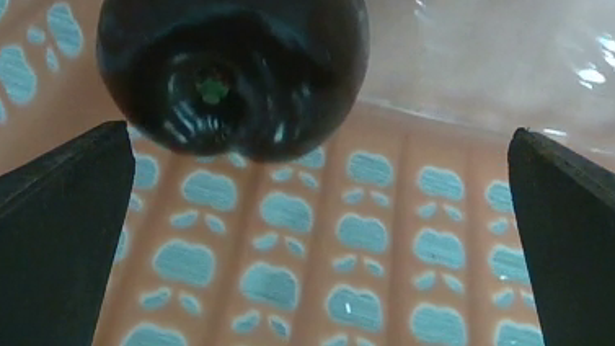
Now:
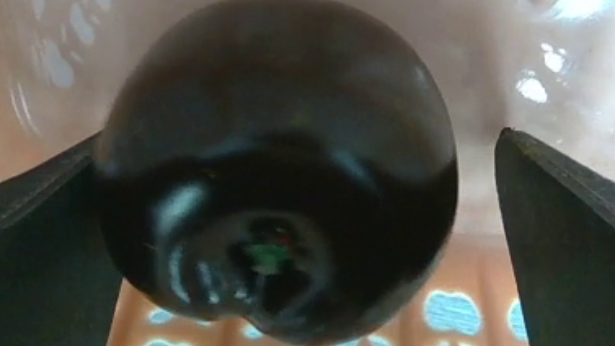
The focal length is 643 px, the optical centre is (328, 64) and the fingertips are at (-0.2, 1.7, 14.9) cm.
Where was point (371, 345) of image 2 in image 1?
[372, 198]
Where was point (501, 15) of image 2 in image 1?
out of view
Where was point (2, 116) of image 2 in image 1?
out of view
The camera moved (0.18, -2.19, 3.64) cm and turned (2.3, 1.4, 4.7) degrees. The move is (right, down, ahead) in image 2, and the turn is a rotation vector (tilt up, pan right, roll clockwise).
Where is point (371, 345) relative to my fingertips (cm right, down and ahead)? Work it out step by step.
Same point in image 1: (372, 198)
Lens distortion: small
Corrected for the turn = (372, 198) rotated by (-2.3, -1.4, -4.7) degrees = (369, 221)
Disparity in y = 221 − 345 = -124 px
Pixels from centre = 221 − 64 = 157 px
Depth = (focal length × move down − pixels from centre × move ahead) ÷ disparity = (643 × (-2.19) − 157 × 3.64) ÷ (-124) = (-1408.17 − 571.48) ÷ (-124) = -1979.65 ÷ (-124) = 16.0 cm
Right of the camera = (x − centre x) × depth ÷ focal length = (371 − 328) × 16.0 ÷ 643 = 1.1 cm
Down from the camera = (y − centre y) × depth ÷ focal length = (345 − 64) × 16.0 ÷ 643 = 7.0 cm
Offset = (right, down, depth) − fingertips = (1.1, 7.0, 16.0) − (-0.2, 1.7, 14.9) = (1.3, 5.3, 1.1) cm
If I closed now, would that point be between the fingertips? no
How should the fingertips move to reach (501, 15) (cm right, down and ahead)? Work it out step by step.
Same point in image 1: out of view, so can't triangulate
Depth ≈ 13.8 cm
Right of the camera = (x − centre x) × depth ÷ focal length = (501 − 328) × 13.8 ÷ 643 = 3.7 cm
Down from the camera = (y − centre y) × depth ÷ focal length = (15 − 64) × 13.8 ÷ 643 = -1.1 cm
Offset = (right, down, depth) − fingertips = (3.7, -1.1, 13.8) − (-0.2, 1.7, 14.9) = (3.9, -2.8, -1.1) cm
If I closed now, would that point be between the fingertips? no
